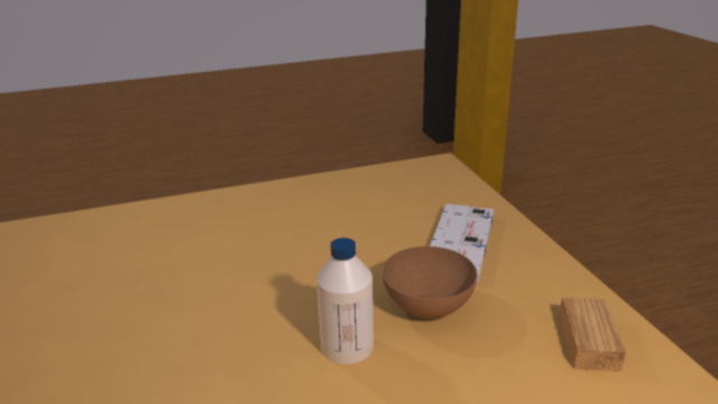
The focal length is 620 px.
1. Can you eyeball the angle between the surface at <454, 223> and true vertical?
90 degrees
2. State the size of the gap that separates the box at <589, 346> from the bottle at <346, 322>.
24.7 cm
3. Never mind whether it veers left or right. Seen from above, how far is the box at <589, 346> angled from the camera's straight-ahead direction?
7 degrees
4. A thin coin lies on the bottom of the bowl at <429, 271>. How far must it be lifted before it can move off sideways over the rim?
5.8 cm
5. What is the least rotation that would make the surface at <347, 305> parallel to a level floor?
90 degrees
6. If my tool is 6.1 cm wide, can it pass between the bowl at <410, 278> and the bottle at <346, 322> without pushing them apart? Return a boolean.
False
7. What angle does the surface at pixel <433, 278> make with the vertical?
42 degrees
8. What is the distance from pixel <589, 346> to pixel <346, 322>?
29.3 cm
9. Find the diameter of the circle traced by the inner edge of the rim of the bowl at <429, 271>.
12.5 cm
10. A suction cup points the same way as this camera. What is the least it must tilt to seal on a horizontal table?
62 degrees
